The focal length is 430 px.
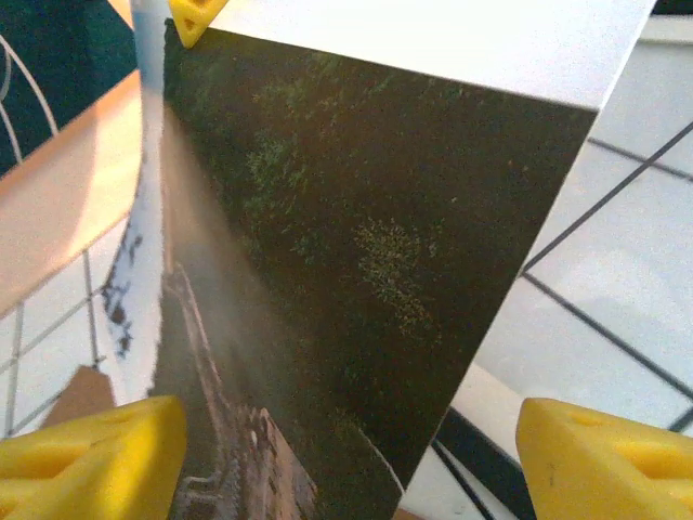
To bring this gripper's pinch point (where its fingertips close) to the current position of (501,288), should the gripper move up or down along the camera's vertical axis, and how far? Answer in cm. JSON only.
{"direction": "up", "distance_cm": 3.0}

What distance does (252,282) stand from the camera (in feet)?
0.479

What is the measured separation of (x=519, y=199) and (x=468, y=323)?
0.023 metres

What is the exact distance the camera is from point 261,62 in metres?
0.133

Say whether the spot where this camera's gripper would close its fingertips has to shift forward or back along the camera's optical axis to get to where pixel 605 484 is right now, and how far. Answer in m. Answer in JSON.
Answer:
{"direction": "back", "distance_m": 0.030}

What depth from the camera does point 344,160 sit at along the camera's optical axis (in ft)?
0.334

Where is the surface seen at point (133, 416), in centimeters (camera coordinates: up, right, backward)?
(-2.9, -4.0, -8.0)

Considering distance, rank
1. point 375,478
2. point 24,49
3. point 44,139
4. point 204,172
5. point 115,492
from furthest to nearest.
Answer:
point 44,139, point 24,49, point 204,172, point 375,478, point 115,492

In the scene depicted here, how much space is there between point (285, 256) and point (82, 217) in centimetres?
47.3

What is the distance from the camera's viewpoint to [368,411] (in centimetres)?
9.9

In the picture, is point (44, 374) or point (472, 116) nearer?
point (472, 116)

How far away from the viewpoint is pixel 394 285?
91mm

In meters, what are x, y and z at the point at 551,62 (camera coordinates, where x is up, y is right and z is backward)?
(0.030, 0.032, -0.065)

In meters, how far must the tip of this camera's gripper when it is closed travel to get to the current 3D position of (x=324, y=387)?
0.021

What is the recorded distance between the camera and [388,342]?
9.3 centimetres

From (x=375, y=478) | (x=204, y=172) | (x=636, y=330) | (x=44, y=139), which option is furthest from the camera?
(x=44, y=139)

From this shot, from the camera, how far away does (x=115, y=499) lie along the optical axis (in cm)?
6.8

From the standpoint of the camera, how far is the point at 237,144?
5.90 inches

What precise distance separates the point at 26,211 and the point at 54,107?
122 millimetres

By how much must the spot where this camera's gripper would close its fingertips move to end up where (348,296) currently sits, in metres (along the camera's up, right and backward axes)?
(0.026, -0.001, -0.010)

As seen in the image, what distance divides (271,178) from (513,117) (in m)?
0.080

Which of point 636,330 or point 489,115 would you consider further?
point 636,330

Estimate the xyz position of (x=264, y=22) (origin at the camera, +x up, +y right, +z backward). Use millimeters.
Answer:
(76, -25, -134)

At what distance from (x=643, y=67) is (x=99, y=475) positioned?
0.369 m

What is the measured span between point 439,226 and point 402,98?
1.10 inches

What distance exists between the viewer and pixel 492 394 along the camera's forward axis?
0.213m

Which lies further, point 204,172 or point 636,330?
point 636,330
